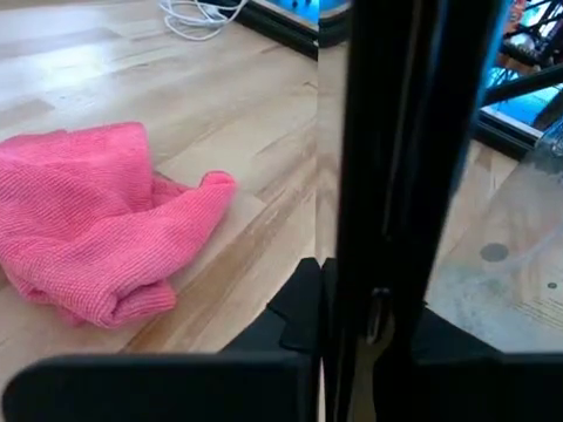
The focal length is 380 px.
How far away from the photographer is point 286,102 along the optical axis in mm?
445

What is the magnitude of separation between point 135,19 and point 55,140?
32.7cm

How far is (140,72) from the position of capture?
1.324ft

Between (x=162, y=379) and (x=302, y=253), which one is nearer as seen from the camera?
(x=162, y=379)

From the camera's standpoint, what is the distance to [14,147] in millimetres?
235

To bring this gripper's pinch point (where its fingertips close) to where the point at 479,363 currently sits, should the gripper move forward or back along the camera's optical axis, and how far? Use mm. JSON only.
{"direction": "back", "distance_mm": 73}

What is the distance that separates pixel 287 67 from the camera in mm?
526

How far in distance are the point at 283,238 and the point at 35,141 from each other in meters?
0.173

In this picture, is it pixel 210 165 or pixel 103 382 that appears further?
pixel 210 165

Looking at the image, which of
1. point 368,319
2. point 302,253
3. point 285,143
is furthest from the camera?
point 285,143

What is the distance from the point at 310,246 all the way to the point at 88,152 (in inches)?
6.32

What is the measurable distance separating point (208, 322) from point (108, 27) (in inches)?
16.14

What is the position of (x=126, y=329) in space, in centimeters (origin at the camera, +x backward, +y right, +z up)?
(-19.9, -8.0, -6.1)

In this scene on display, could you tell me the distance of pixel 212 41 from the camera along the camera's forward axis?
520 mm

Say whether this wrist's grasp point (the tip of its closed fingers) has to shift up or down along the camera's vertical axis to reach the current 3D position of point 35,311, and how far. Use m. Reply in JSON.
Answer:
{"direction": "down", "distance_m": 0.030}

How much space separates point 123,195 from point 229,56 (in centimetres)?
32.8

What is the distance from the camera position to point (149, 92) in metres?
0.379

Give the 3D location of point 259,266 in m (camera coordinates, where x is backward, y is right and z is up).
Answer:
(-0.253, -0.014, -0.037)

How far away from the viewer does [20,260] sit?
179 mm

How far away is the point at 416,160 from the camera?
0.049m

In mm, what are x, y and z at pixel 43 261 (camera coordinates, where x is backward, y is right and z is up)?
(-177, -108, -23)

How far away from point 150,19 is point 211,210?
1.310 feet

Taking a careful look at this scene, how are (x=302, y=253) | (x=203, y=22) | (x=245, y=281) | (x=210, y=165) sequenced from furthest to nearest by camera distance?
(x=203, y=22) → (x=210, y=165) → (x=302, y=253) → (x=245, y=281)

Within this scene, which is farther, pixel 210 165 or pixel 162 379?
pixel 210 165

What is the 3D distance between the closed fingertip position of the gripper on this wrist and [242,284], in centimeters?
13.9

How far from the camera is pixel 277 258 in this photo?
0.262 m

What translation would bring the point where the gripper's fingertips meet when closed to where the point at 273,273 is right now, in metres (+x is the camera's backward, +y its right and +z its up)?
(-0.143, -0.021, -0.021)
